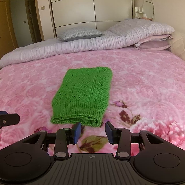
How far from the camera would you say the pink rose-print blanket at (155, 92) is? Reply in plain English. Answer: It's about 0.392 metres away.
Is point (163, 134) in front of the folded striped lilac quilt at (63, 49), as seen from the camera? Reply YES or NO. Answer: YES.
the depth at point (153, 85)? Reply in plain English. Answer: Its depth is about 0.433 metres.
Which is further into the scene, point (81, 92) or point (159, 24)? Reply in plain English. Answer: Point (159, 24) is further away.
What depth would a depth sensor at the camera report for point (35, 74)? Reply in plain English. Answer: About 0.610 metres.
